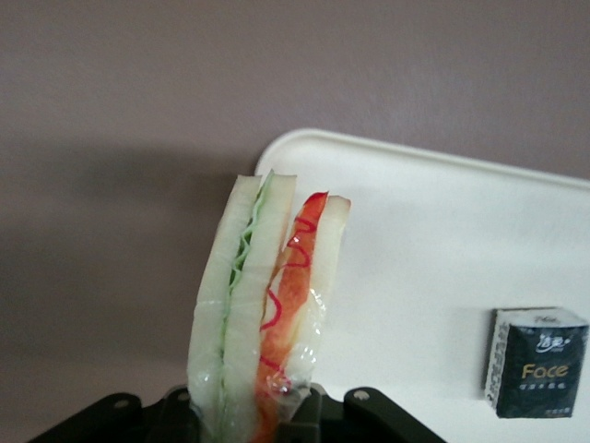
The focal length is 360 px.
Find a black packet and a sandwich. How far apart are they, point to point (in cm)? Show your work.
Black packet: pixel (536, 363), depth: about 23.8 cm
Sandwich: pixel (268, 314), depth: about 12.4 cm
Gap across the image: about 18.0 cm
Depth gap = 23.8 - 12.4 = 11.4 cm
Distance = sqrt(gap across the image^2 + depth gap^2) = sqrt(18.0^2 + 11.4^2) = 21.3 cm
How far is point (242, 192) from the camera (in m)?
0.15
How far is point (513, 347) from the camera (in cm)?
23.9
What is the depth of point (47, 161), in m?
0.23
